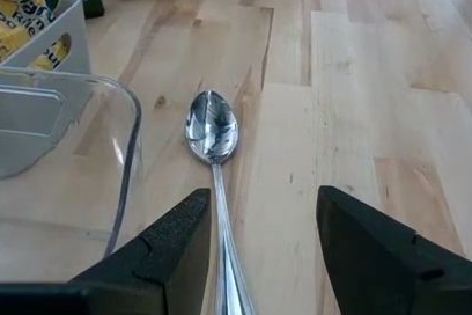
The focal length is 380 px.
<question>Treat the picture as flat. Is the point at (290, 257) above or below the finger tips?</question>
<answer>below</answer>
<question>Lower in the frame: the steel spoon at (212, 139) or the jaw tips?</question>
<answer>the jaw tips</answer>
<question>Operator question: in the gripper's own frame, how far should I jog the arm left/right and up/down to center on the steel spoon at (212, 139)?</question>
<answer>left 2.4 cm / down 3.7 cm</answer>
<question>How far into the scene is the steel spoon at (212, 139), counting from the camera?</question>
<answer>around 26.6 cm</answer>
